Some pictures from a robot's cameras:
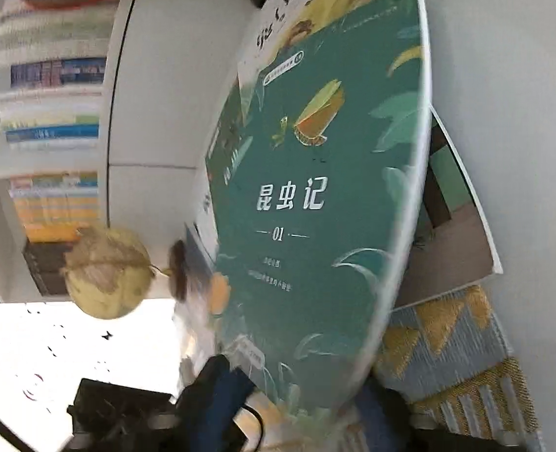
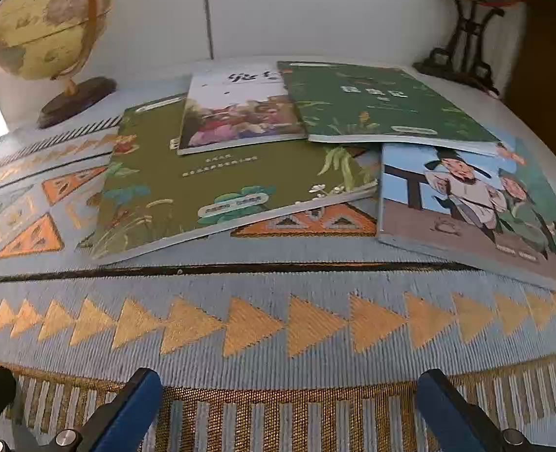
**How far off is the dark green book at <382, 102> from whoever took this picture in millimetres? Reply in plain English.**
I'd estimate 241 millimeters.

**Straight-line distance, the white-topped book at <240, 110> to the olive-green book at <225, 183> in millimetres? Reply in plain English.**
Best guess: 97 millimeters.

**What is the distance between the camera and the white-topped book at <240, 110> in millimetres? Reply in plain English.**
Around 240 millimeters.

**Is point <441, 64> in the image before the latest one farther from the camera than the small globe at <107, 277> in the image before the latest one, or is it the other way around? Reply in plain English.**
The small globe at <107, 277> in the image before the latest one, it's more distant.

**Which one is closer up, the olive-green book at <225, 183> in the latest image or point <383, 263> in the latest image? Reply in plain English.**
Closer: point <383, 263> in the latest image

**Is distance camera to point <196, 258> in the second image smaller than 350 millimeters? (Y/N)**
Y

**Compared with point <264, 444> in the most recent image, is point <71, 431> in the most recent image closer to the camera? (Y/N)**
Y

